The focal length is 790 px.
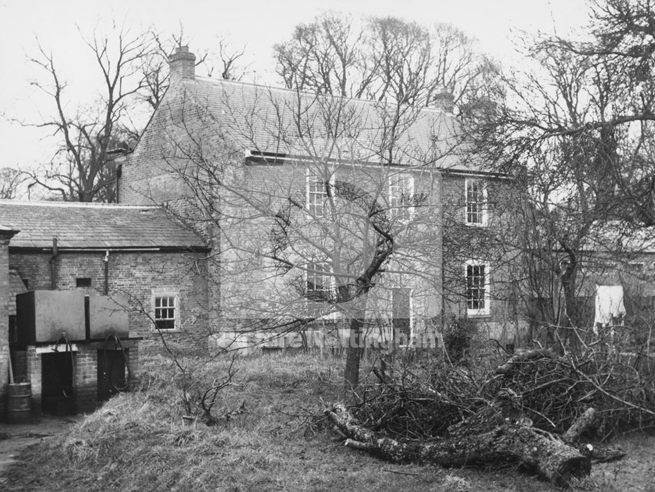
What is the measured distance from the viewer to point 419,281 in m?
15.7

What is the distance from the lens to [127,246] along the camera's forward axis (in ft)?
68.6

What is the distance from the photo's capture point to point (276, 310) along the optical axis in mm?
13067

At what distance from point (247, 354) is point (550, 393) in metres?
10.8

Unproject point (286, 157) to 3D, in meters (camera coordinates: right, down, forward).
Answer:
(-0.82, -1.77, 15.83)

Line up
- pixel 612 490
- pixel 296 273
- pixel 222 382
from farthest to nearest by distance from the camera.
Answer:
pixel 296 273, pixel 222 382, pixel 612 490

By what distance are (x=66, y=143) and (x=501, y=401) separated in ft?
99.3

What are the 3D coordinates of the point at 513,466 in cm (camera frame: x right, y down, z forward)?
(200, 236, 841)

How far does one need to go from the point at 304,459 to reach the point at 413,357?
6114 millimetres

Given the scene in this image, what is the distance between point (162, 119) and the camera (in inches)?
980

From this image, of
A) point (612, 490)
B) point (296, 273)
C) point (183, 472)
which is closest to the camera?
point (612, 490)

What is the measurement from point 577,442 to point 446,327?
7680 millimetres

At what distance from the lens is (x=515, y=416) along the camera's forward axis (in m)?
9.02

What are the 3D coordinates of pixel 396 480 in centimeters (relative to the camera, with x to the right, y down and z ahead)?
(74, 253, 848)

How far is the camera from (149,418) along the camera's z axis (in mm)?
11622

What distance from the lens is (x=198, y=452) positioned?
9.82m

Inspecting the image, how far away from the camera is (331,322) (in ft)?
54.8

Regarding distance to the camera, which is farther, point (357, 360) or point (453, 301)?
point (453, 301)

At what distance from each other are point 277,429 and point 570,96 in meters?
8.66

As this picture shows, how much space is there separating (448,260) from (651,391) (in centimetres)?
649

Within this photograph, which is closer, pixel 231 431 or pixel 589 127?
pixel 231 431

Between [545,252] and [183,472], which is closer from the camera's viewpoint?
[183,472]

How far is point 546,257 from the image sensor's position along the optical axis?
13841mm
